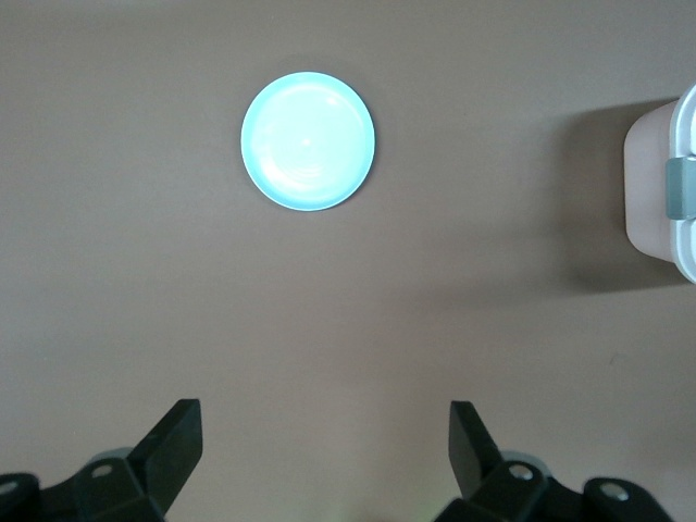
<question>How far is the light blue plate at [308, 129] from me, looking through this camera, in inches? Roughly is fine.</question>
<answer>Around 23 in.</answer>
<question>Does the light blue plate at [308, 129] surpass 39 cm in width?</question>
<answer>nope</answer>
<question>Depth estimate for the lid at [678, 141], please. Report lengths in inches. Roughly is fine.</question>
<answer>About 17 in from the camera.</answer>
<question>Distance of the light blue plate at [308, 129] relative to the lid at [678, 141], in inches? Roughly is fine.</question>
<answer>Roughly 17 in.</answer>
